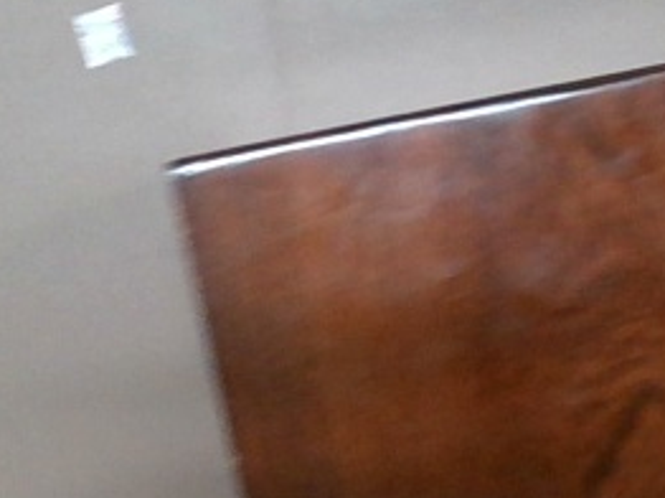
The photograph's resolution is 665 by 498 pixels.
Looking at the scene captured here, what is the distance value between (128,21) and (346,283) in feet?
0.877

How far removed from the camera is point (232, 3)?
55.2 centimetres

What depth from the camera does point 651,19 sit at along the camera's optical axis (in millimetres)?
549

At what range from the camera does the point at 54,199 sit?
1.850 ft

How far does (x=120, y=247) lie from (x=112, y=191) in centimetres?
3.2

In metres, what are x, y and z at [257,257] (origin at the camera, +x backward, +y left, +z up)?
(-0.356, 0.027, -0.004)

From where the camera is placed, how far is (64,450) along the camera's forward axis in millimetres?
580

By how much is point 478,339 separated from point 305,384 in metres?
0.065

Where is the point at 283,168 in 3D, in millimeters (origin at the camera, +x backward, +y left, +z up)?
(-353, 18, 28)

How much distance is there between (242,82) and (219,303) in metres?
0.227

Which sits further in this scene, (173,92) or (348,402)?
(173,92)

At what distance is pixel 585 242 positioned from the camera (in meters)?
0.355

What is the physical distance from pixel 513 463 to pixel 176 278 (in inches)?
10.46

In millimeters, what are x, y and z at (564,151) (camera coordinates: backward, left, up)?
(-351, -82, 34)

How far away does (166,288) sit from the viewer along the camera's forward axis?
0.569m

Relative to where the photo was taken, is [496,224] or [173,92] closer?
[496,224]

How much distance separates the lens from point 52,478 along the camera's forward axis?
22.92 inches

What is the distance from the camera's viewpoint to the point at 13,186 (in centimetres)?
56.3

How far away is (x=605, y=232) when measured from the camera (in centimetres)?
35.4

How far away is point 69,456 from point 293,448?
0.264m

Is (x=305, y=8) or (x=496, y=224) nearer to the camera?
(x=496, y=224)
